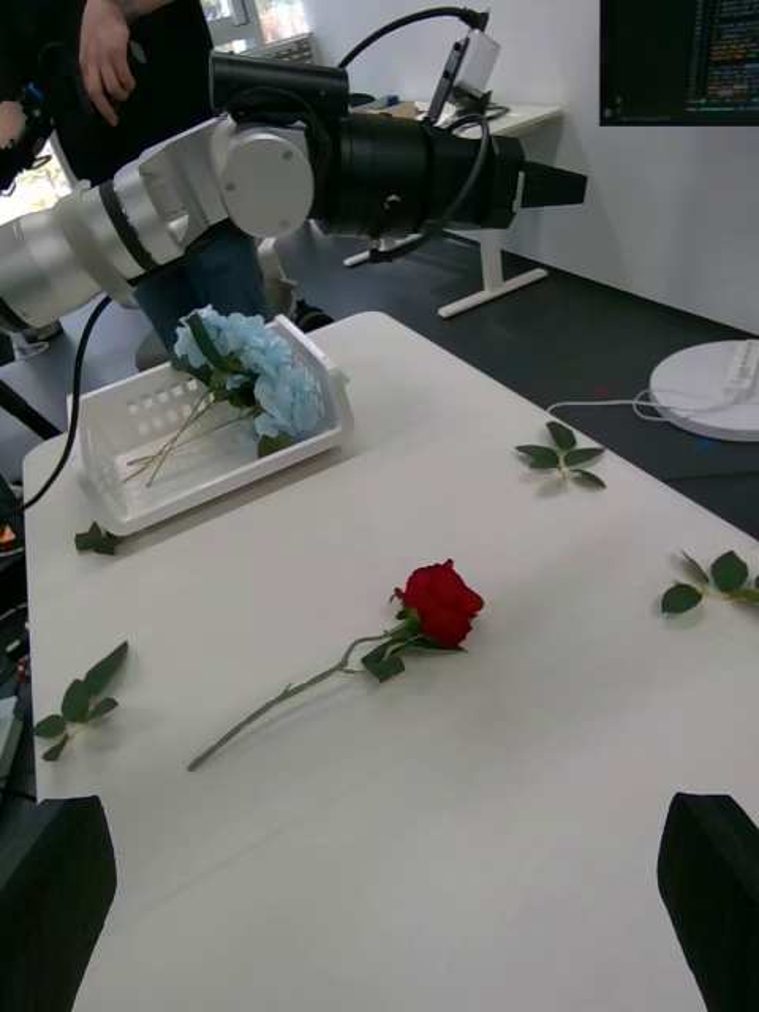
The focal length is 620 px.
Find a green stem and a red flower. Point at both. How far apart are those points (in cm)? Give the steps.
Green stem: at (343, 661), depth: about 61.4 cm
Red flower: at (443, 606), depth: about 58.0 cm
Gap in the image plane: about 11.2 cm
Depth gap = 61.4 - 58.0 = 3.4 cm
Total distance = sqrt(gap in the image plane^2 + depth gap^2) = sqrt(11.2^2 + 3.4^2) = 11.7 cm
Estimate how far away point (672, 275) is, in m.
2.372
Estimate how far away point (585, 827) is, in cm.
45.7
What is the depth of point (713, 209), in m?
2.093
